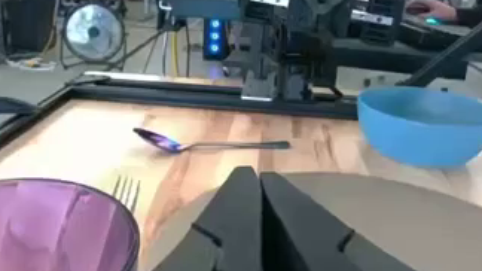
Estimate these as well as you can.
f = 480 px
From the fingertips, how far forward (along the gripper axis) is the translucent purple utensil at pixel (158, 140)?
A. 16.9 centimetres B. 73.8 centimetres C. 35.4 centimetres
C. 35.4 centimetres

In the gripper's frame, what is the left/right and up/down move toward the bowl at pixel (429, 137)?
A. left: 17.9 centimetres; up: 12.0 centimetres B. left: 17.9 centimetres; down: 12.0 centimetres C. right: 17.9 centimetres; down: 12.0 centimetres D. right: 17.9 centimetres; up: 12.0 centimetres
C. right: 17.9 centimetres; down: 12.0 centimetres

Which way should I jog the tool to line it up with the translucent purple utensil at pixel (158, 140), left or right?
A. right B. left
B. left

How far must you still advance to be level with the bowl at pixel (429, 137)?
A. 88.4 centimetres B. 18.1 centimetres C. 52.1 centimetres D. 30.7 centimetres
D. 30.7 centimetres

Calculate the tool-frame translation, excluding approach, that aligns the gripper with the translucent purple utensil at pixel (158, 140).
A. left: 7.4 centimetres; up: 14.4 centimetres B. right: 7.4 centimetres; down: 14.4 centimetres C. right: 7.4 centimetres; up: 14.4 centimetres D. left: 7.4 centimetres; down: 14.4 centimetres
D. left: 7.4 centimetres; down: 14.4 centimetres

